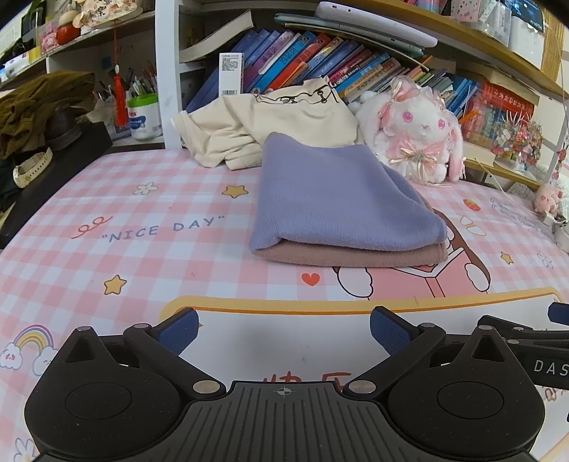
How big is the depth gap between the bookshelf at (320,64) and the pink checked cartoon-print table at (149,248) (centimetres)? 17.1
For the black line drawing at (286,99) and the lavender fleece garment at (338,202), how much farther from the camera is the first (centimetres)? 17.8
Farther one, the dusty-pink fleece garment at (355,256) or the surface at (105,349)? dusty-pink fleece garment at (355,256)
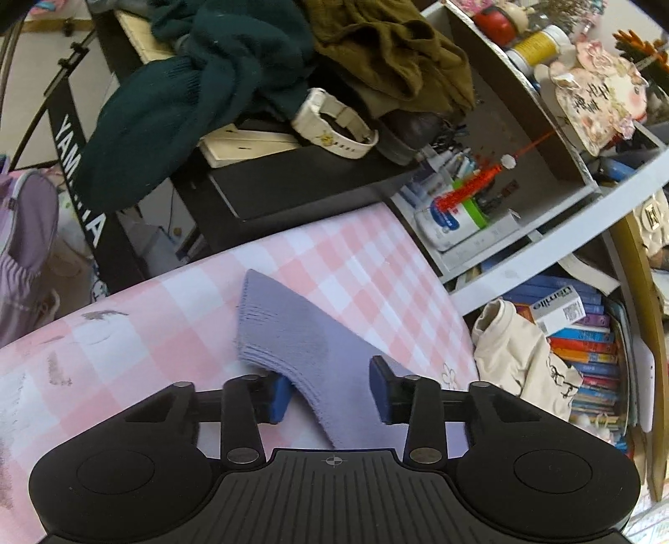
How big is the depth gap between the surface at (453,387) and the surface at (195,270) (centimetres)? 15.9
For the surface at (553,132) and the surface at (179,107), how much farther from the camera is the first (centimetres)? 19.5
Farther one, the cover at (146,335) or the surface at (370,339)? surface at (370,339)
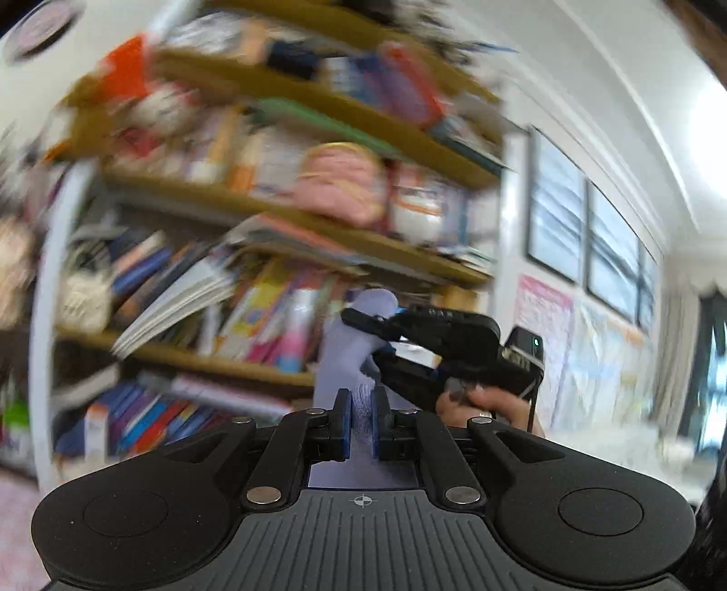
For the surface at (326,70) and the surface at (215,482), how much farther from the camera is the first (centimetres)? 53.4
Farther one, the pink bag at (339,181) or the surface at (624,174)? surface at (624,174)
